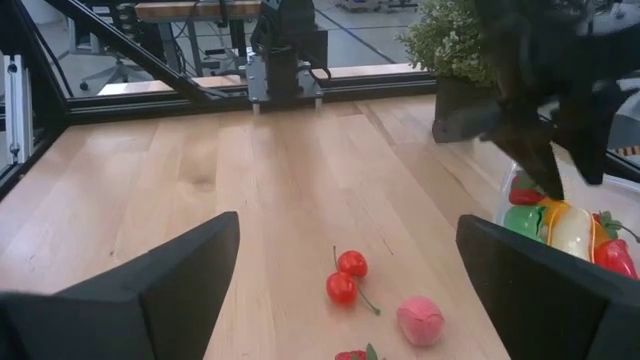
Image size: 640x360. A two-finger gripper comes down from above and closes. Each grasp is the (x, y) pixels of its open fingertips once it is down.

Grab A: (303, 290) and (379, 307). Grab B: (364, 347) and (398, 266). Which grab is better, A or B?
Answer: A

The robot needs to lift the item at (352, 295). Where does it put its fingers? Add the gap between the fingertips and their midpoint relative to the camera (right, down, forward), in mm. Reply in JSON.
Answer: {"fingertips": [[319, 274], [373, 292]], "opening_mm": 48, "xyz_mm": [23, 87, 272]}

